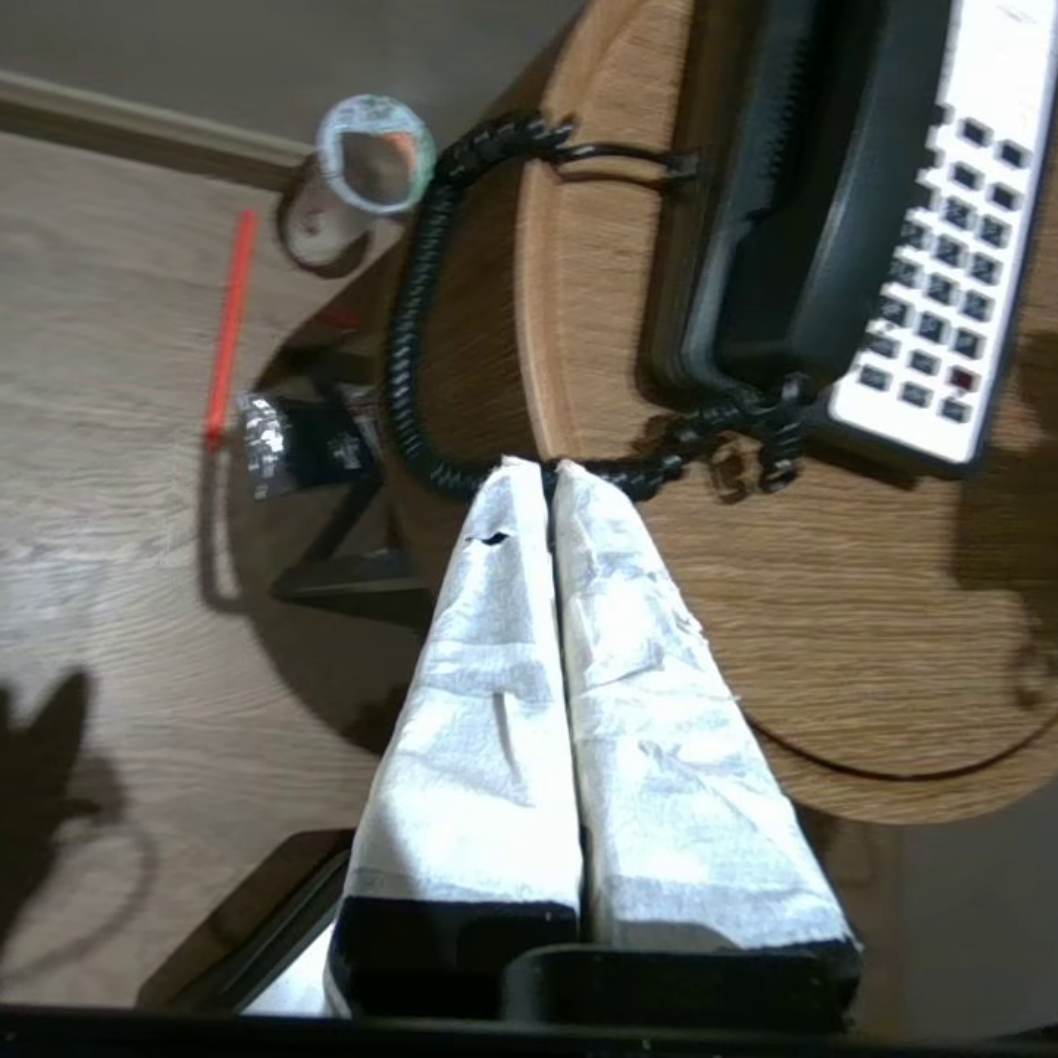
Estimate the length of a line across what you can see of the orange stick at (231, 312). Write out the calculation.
Actual span ≈ 23.6 cm
Endpoints: (212, 450), (247, 209)
Span in the image = √((247 - 212)² + (450 - 209)²) = 244 px
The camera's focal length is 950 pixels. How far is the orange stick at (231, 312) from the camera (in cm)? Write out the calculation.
Depth = focal length · actual span / span in the image = 950 · 23.6 / 244 = 91.9 cm
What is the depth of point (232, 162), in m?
0.878
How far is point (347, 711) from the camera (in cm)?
92.0
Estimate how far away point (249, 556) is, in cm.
89.1
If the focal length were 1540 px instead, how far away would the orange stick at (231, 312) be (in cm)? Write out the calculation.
Depth = focal length · actual span / span in the image = 1540 · 23.6 / 244 = 149.0 cm
